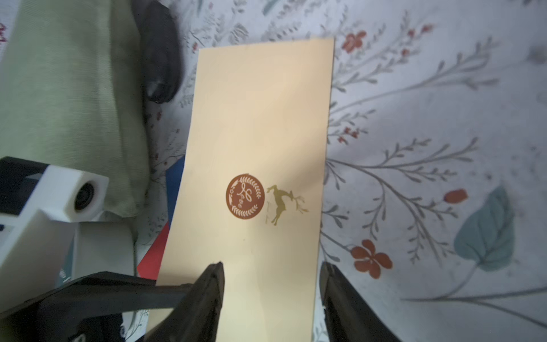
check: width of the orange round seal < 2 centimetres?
No
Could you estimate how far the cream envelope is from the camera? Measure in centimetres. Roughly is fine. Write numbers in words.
Fourteen centimetres
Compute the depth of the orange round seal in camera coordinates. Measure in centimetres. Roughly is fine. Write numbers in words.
Fourteen centimetres
